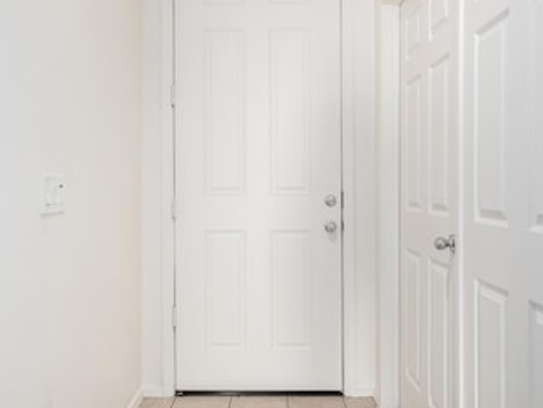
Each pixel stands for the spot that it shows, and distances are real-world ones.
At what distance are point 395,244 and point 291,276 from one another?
57 cm

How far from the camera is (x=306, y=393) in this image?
8.83 feet

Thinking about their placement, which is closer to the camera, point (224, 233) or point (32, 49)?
point (32, 49)

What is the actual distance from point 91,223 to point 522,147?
1.41 metres

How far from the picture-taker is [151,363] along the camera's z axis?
2.67 meters

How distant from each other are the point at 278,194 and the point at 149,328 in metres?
0.95

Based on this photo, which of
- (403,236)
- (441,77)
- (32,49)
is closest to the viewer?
(32,49)

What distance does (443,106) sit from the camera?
71.6 inches

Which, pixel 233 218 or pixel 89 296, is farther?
pixel 233 218

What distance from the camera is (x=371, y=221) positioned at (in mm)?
2646

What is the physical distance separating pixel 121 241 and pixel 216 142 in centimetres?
73

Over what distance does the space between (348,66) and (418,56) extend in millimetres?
589

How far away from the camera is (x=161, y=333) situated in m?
2.66

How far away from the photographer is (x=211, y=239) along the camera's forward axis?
8.78 ft

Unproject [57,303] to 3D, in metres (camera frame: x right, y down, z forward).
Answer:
(-0.65, 0.30, 1.56)

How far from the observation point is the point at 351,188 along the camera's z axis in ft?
8.70

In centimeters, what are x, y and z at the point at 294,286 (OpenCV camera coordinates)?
(12, 42, 268)

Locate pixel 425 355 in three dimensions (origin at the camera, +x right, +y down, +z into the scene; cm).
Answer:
(60, 59, 207)

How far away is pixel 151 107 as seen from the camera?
2.63 metres

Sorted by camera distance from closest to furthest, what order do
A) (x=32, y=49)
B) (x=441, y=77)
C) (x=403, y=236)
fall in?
1. (x=32, y=49)
2. (x=441, y=77)
3. (x=403, y=236)

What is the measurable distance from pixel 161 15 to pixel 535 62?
1.95 metres

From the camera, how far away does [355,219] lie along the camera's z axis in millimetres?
2653
